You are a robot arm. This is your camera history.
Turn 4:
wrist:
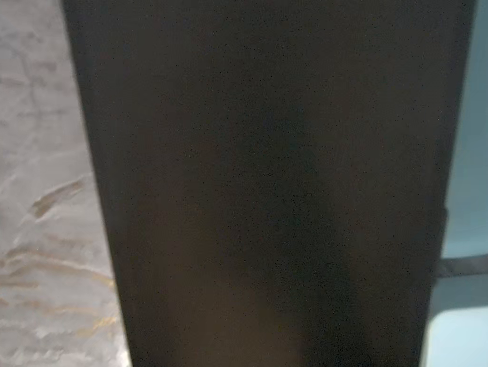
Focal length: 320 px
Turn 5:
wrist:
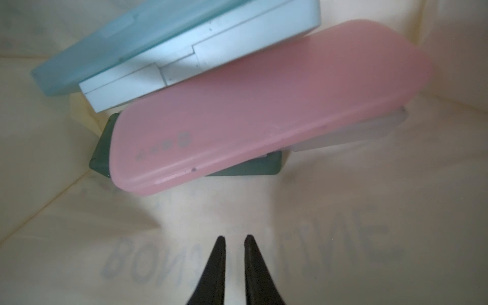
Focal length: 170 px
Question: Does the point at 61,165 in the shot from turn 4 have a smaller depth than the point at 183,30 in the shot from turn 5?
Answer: No

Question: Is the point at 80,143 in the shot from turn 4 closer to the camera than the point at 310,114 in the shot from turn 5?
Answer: No

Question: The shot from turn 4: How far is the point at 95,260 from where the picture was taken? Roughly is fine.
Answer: 14 cm

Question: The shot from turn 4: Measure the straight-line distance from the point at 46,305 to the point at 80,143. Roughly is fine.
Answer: 6 cm

